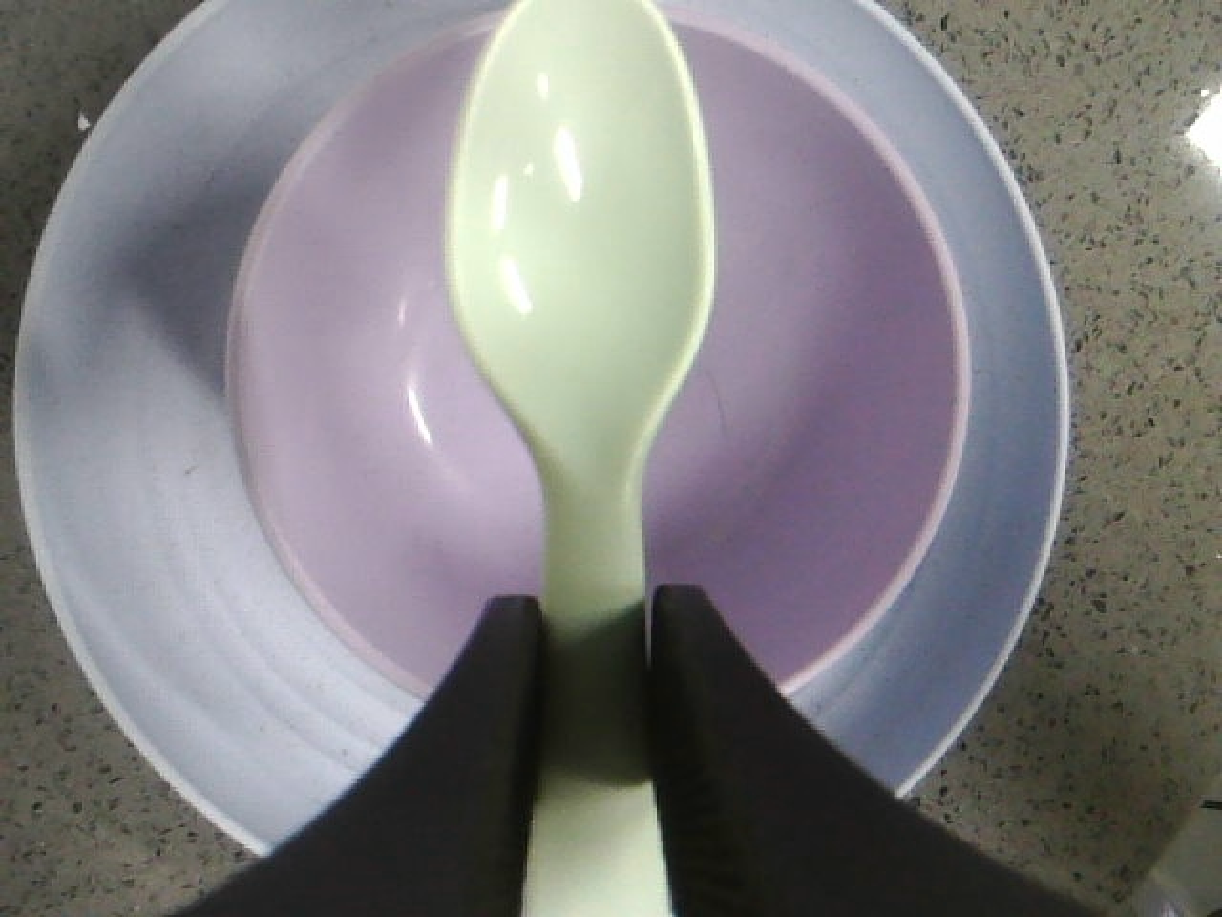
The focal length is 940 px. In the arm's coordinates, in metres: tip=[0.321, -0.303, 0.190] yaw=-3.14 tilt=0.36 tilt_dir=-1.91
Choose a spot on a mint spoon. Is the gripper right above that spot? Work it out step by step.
Mint spoon: at (585, 287)
Spot straight below the gripper: (597, 653)
Error right in the image ≈ -0.002 m
Error up in the image ≈ 0.047 m
Image right, in the arm's axes = (cos(yaw), sin(yaw)) = (cos(-3.14), sin(-3.14)) = (-1.000, -0.002)
Image up, in the arm's axes = (-sin(yaw), cos(yaw)) = (0.002, -1.000)
Move = error right × image right + error up × image up = -0.002 × (-1.000, -0.002) + 0.047 × (0.002, -1.000) = (0.002, -0.047) m
Target = tip + move = (0.321, -0.303) + (0.002, -0.047) = (0.323, -0.350) m
Length of the move = √(0.002² + (-0.047)²) = 0.047 m
Lined up (within 0.02 m)? 0.047 ≥ 0.02, so no
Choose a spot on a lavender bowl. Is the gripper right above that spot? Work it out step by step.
Lavender bowl: at (821, 384)
Spot straight below the gripper: (597, 653)
Error right in the image ≈ 0.062 m
Error up in the image ≈ 0.035 m
Image right, in the arm's axes = (cos(yaw), sin(yaw)) = (cos(-3.14), sin(-3.14)) = (-1.000, -0.002)
Image up, in the arm's axes = (-sin(yaw), cos(yaw)) = (0.002, -1.000)
Move = error right × image right + error up × image up = 0.062 × (-1.000, -0.002) + 0.035 × (0.002, -1.000) = (-0.062, -0.035) m
Target = tip + move = (0.321, -0.303) + (-0.062, -0.035) = (0.259, -0.338) m
Length of the move = √((-0.062)² + (-0.035)²) = 0.071 m
Lined up (within 0.02 m)? 0.071 ≥ 0.02, so no
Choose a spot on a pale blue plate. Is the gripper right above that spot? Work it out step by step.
Pale blue plate: at (115, 497)
Spot straight below the gripper: (597, 653)
Error right in the image ≈ -0.086 m
Error up in the image ≈ 0.010 m
Image right, in the arm's axes = (cos(yaw), sin(yaw)) = (cos(-3.14), sin(-3.14)) = (-1.000, -0.002)
Image up, in the arm's axes = (-sin(yaw), cos(yaw)) = (0.002, -1.000)
Move = error right × image right + error up × image up = -0.086 × (-1.000, -0.002) + 0.010 × (0.002, -1.000) = (0.086, -0.010) m
Target = tip + move = (0.321, -0.303) + (0.086, -0.010) = (0.407, -0.313) m
Length of the move = √(0.086² + (-0.010)²) = 0.087 m
Lined up (within 0.02 m)? 0.087 ≥ 0.02, so no
